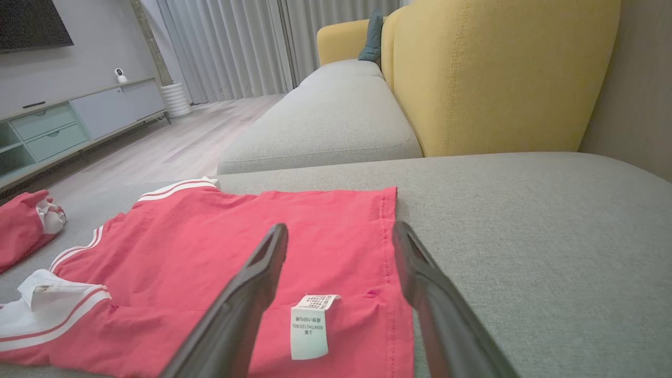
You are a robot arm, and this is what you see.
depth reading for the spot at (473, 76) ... 48.0 centimeters.
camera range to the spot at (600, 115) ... 48.8 centimeters.
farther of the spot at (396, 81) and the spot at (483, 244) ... The spot at (396, 81).
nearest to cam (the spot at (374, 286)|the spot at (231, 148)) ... The spot at (374, 286).
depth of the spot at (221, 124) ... 255.4 centimeters.
